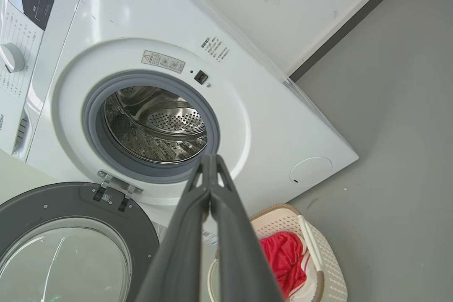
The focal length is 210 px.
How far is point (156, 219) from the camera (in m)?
0.725
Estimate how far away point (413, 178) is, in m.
0.449
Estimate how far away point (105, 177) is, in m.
0.622
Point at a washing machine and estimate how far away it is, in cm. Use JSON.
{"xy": [125, 64], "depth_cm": 42.1}
